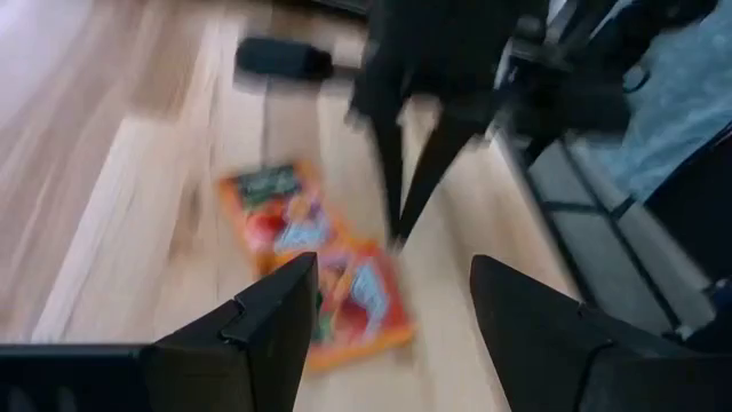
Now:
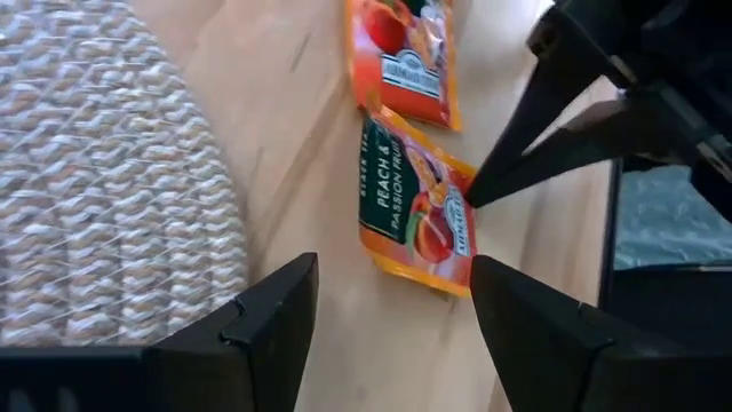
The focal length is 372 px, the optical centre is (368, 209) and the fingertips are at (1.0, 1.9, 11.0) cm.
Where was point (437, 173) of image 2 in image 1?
[339, 268]
